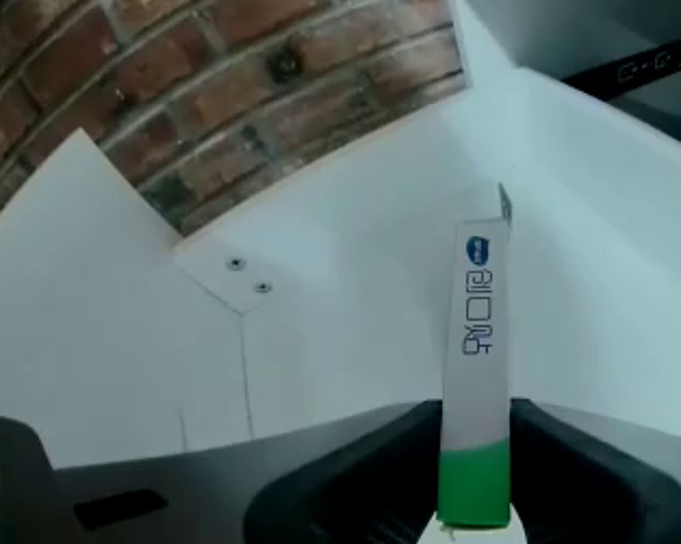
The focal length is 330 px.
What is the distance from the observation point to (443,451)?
0.096 m

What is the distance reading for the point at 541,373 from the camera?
0.156m

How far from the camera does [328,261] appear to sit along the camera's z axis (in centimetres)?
27.5

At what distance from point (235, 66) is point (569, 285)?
36.0cm

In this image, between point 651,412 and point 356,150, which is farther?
point 356,150

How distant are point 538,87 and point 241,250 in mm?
249

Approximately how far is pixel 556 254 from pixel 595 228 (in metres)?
0.037

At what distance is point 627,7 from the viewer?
0.546 ft

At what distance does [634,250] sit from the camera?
152mm

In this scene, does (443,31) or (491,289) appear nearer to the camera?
(491,289)

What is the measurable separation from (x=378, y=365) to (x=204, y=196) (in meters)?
0.306

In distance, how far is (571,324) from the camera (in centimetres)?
15.8

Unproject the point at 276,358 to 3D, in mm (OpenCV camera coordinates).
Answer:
(-48, 63, 253)

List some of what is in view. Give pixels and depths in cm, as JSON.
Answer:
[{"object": "slim white stick packet", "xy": [478, 317], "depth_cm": 10.5}]

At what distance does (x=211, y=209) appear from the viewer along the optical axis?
1.374ft

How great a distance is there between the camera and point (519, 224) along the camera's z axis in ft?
0.689

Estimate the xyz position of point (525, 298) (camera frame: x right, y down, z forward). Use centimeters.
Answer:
(11.3, 1.9, 18.2)

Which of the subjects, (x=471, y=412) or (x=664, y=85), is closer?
(x=471, y=412)
